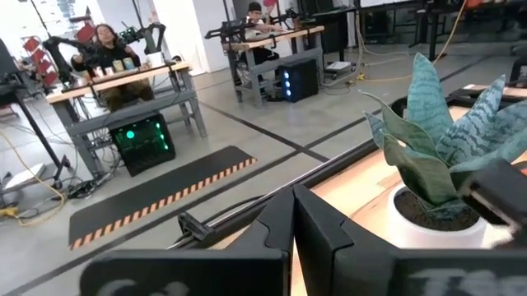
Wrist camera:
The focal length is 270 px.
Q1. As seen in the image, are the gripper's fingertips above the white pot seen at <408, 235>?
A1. yes

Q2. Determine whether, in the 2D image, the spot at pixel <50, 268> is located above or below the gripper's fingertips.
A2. below

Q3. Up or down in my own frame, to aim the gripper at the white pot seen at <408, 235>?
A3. down

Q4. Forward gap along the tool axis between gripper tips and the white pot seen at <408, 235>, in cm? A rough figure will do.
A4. 14

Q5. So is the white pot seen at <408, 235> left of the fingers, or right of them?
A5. right

